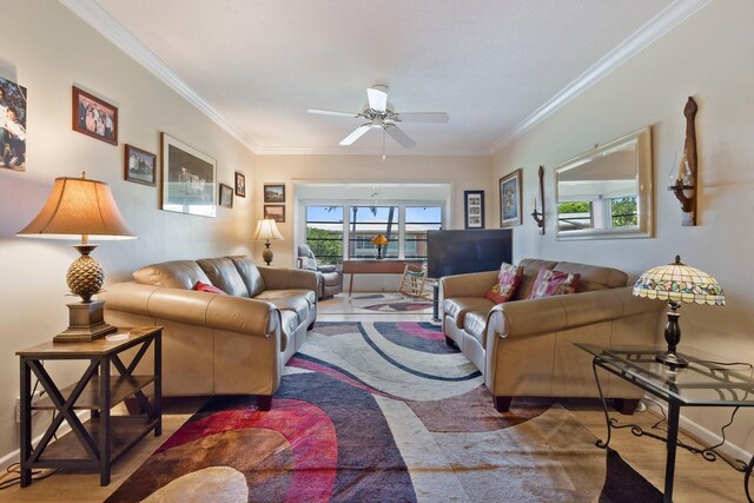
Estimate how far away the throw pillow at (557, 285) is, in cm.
240.2
